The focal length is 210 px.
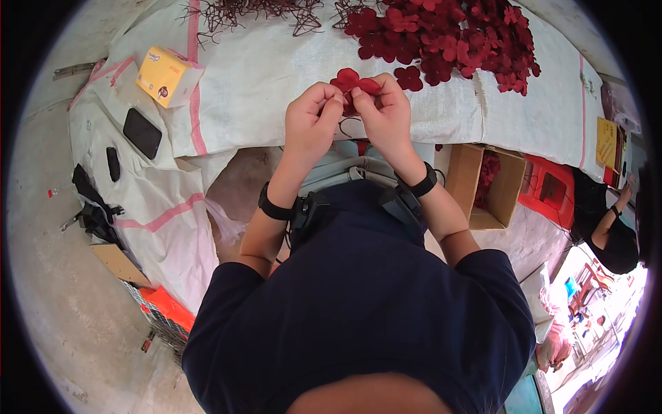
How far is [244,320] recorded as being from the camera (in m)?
0.163

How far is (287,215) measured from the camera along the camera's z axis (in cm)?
27.6

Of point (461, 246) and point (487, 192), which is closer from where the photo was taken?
point (461, 246)

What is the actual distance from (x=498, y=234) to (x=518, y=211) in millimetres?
244

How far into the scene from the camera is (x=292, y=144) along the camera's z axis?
0.714 ft

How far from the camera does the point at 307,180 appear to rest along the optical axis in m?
0.408

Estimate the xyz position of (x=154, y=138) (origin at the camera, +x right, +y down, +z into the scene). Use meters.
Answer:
(-0.424, -0.182, 0.352)

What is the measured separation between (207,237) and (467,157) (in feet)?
3.696

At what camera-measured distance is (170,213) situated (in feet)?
1.803

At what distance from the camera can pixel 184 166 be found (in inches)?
20.33

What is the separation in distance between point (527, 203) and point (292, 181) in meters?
1.435

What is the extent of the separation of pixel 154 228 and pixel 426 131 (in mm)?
774

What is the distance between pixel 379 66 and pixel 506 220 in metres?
0.965

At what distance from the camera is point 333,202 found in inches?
13.41

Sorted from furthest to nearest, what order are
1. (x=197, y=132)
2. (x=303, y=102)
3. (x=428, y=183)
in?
(x=197, y=132)
(x=428, y=183)
(x=303, y=102)

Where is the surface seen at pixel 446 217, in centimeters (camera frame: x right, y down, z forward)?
(17.8, 0.5, 28.8)

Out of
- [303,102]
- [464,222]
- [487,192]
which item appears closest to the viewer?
[303,102]

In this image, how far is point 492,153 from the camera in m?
0.835

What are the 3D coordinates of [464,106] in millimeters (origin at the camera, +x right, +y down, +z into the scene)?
(257, -207, 303)

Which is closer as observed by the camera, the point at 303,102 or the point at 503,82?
the point at 303,102

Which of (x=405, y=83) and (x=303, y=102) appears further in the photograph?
(x=405, y=83)

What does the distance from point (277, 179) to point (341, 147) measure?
0.665 feet

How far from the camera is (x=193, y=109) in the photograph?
0.325 metres
